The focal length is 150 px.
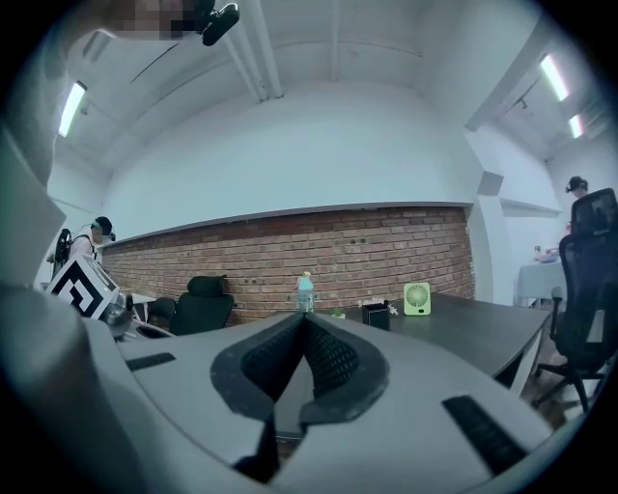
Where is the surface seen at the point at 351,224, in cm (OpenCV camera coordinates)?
(30.9, -13.5, 101.2)

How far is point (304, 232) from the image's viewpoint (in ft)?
3.39

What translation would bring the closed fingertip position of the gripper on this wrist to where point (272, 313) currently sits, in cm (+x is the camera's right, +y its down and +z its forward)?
(-24.0, 44.4, 85.8)

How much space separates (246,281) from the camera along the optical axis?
3.335ft

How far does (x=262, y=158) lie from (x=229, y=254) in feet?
2.58

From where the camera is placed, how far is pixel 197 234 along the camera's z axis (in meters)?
1.12

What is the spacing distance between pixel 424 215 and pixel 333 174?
789mm

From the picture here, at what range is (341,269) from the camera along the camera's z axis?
0.97m

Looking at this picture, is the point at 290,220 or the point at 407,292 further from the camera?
the point at 290,220

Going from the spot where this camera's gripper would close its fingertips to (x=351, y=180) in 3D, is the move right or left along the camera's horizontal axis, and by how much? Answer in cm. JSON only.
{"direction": "right", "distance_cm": 29.8}

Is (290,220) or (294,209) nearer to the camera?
(294,209)

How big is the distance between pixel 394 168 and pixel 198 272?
176.1 centimetres

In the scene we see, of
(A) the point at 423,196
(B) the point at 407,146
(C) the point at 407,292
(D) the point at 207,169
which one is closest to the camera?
(C) the point at 407,292

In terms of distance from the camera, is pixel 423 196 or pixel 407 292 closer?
pixel 407 292

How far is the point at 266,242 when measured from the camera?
1.05 m

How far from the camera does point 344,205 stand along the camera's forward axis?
911 millimetres

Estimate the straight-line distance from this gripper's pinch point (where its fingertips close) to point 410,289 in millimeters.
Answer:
795

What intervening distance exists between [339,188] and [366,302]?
2.368 feet

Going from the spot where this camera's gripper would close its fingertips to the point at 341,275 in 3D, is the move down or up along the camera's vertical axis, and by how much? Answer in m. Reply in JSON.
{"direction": "down", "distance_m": 0.166}

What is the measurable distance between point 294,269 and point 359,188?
0.71 m

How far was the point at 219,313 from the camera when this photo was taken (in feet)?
2.50

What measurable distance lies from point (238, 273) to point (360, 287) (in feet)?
2.93

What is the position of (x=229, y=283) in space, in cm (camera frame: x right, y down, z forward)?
(-60.3, 30.8, 102.6)

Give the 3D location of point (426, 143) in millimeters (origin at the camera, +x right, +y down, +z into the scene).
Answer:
(1040, -879, 917)

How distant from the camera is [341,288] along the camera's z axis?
950 mm

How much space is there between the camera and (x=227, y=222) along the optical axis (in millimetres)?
1102

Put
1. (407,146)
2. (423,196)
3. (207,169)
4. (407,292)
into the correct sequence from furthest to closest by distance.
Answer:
1. (207,169)
2. (407,146)
3. (423,196)
4. (407,292)
